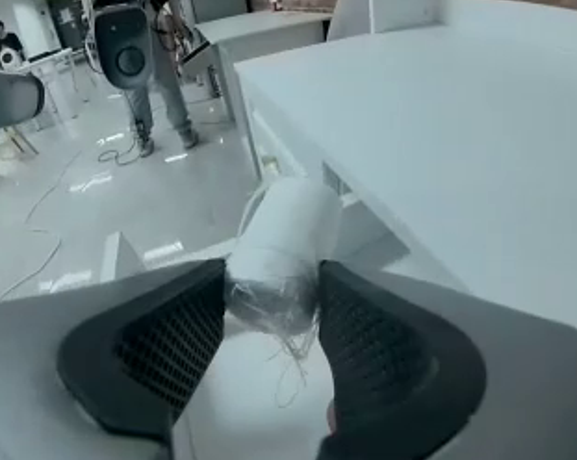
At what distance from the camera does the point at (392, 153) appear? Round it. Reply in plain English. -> The point at (392, 153) sits about 23 cm away.
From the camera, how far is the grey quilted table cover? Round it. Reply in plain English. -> I can't find the grey quilted table cover in this picture.
